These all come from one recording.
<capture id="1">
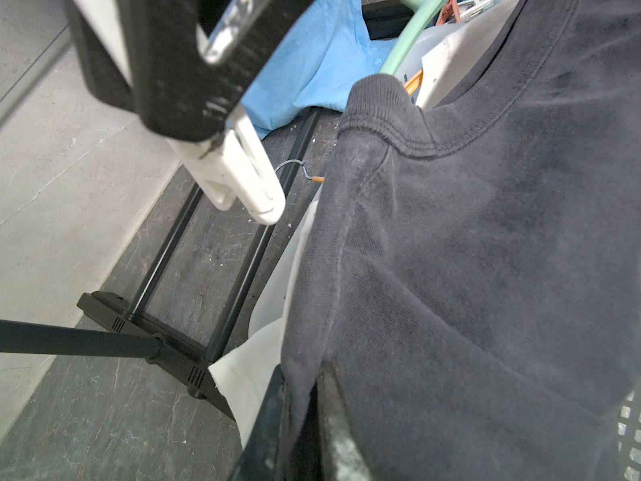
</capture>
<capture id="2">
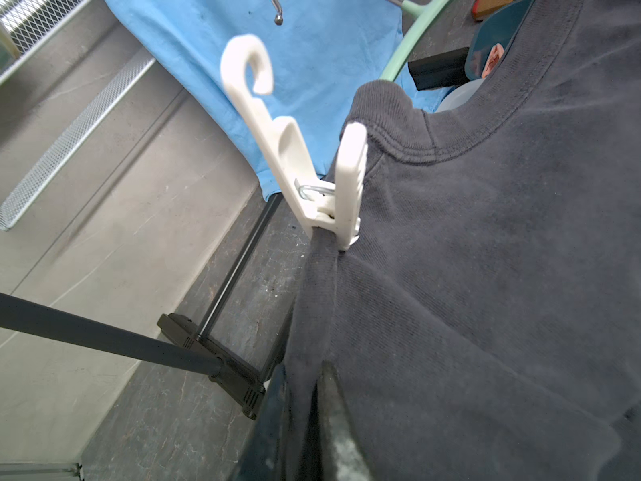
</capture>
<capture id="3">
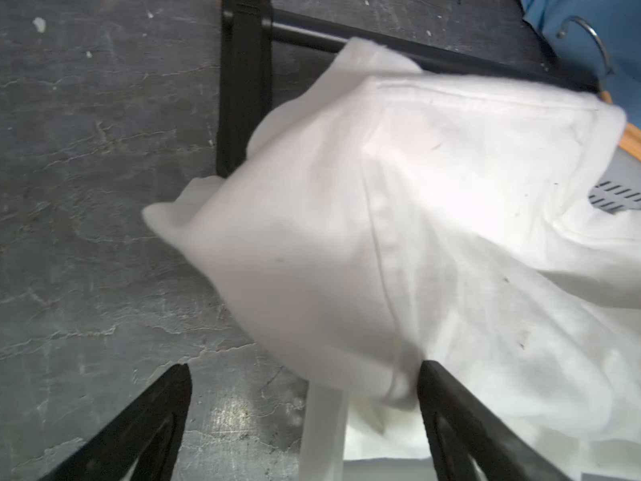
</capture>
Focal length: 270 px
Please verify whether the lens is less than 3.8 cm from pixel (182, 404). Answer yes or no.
no

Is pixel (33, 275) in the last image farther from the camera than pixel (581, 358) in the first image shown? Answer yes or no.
yes

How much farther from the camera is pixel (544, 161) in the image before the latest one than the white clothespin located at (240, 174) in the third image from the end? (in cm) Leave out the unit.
6.1

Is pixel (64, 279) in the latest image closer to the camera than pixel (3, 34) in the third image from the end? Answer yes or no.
yes

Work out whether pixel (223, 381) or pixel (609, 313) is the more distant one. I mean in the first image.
pixel (223, 381)

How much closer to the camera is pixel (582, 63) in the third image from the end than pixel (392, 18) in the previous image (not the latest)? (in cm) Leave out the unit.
23.8

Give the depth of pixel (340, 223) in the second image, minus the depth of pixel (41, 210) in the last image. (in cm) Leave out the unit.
-7.3

